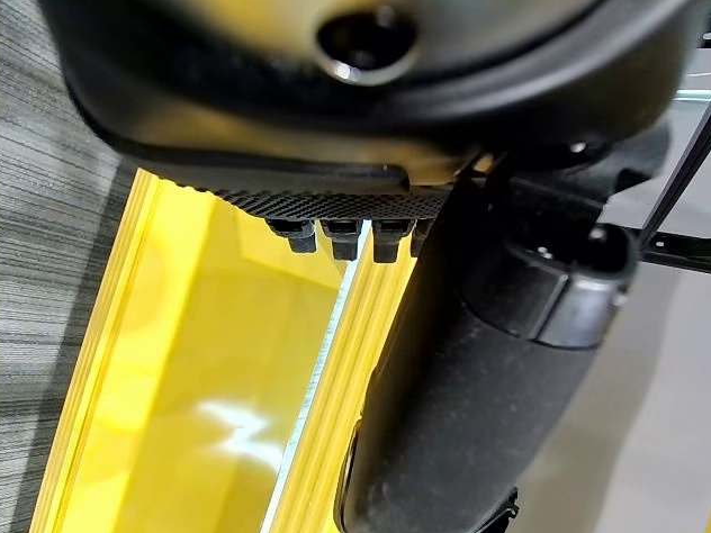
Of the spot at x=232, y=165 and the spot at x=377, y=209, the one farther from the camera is the spot at x=377, y=209.
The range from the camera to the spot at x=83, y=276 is 60.1 cm.
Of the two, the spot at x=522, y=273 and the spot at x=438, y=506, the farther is the spot at x=438, y=506.
